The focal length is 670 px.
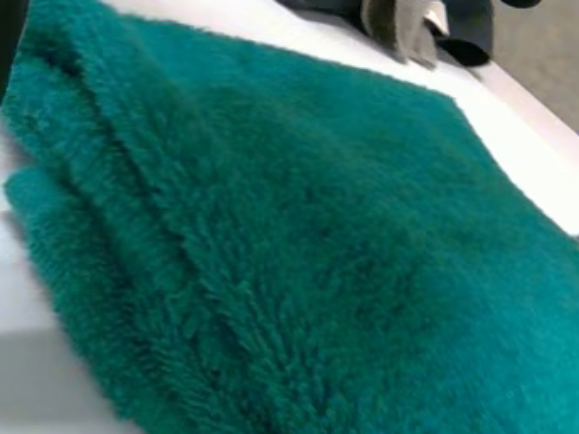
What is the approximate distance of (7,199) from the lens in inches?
6.54

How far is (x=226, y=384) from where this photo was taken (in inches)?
5.46

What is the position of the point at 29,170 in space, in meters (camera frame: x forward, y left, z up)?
(0.174, 0.067, 0.012)

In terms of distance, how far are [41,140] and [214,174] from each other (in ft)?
0.167

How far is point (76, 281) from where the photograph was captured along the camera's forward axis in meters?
0.154

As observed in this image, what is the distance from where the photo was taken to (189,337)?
0.144m

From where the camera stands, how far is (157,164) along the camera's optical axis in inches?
6.27

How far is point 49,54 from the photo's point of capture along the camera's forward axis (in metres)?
0.182

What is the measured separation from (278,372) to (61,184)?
7.8cm

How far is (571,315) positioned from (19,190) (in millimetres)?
167

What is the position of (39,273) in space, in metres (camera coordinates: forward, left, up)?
(0.159, 0.059, -0.013)

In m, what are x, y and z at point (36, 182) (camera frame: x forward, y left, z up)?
(0.171, 0.064, 0.009)

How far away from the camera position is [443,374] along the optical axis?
15.3 centimetres

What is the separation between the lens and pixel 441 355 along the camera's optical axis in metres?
0.157

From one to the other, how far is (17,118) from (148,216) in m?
0.056

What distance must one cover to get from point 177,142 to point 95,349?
5.3cm

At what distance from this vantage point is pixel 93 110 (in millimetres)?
170

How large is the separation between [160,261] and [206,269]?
1.2 cm
